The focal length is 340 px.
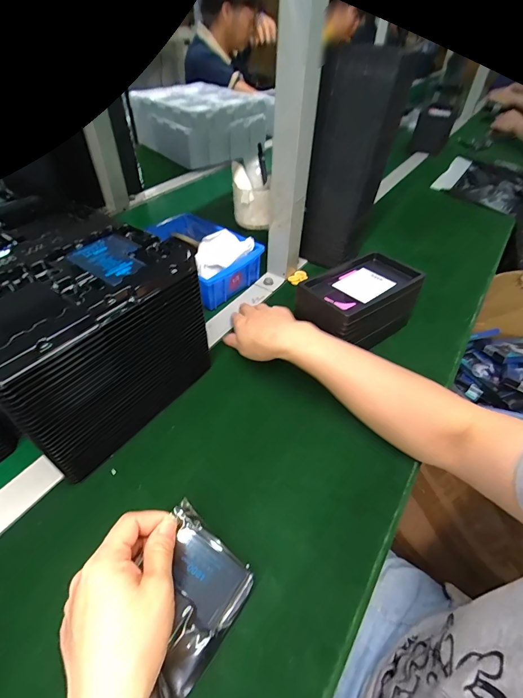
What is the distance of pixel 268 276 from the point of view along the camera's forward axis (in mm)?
619

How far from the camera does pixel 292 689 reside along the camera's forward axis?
25.0 cm

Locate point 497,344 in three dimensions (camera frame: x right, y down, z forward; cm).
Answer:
(58.1, -1.0, 84.0)

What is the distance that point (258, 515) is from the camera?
0.338m

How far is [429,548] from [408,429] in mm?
335

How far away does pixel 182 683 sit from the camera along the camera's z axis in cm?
24.8

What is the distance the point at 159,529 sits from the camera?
0.266 meters

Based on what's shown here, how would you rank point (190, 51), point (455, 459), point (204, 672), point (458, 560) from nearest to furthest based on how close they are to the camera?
point (204, 672) → point (455, 459) → point (458, 560) → point (190, 51)

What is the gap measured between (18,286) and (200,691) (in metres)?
0.382

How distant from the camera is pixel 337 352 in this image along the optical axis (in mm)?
378

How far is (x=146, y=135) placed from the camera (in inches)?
44.24

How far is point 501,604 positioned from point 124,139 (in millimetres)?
966

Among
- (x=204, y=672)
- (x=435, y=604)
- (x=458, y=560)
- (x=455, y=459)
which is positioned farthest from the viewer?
(x=458, y=560)

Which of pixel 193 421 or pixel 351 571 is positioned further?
pixel 193 421

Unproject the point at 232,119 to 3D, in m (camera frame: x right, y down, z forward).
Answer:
(-0.087, -0.687, 1.025)

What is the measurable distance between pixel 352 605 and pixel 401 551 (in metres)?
0.423

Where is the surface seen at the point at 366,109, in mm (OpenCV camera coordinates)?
(151, -345, 492)

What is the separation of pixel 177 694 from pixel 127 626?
0.294ft

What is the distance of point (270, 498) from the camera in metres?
0.350

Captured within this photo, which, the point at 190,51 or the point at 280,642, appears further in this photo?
the point at 190,51

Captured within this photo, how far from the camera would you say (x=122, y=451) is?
0.377m

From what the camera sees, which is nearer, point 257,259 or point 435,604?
point 435,604

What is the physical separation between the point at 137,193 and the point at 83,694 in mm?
918
